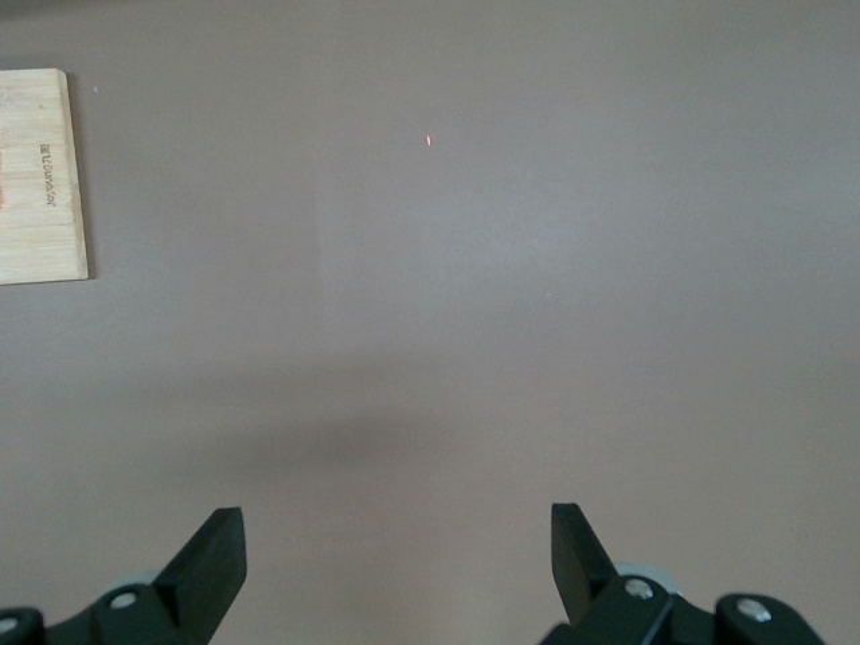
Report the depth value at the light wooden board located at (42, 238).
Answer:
23.3 inches.
